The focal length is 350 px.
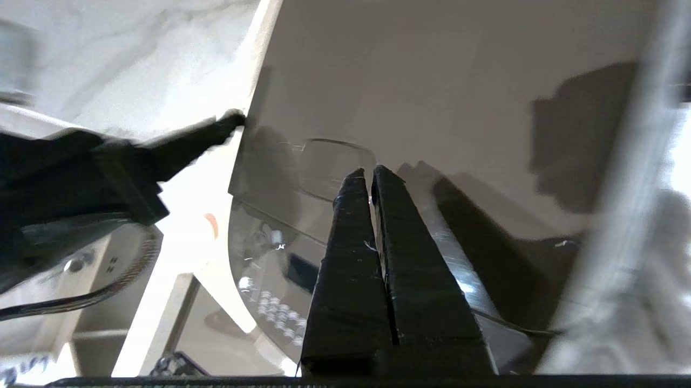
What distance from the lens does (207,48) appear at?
68.6 cm

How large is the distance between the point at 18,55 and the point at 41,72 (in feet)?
0.10

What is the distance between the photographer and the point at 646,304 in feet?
0.81

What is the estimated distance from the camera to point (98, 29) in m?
0.56

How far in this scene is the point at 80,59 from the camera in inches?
21.86

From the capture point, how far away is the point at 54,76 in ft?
1.77

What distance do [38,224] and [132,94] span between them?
1.667 feet

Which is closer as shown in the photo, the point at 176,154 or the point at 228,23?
the point at 176,154

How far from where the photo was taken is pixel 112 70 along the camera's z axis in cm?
58.8

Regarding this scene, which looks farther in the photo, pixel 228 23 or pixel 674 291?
pixel 228 23

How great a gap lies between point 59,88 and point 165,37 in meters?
0.19

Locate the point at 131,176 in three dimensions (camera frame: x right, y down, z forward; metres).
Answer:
(-0.133, -0.011, 0.212)

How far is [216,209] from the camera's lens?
0.62 m

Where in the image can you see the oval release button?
[334,167]

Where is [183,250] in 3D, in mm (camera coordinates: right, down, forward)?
(-313, 106, 659)

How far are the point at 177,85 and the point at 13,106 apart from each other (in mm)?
241

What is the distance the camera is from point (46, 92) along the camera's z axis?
0.54 meters
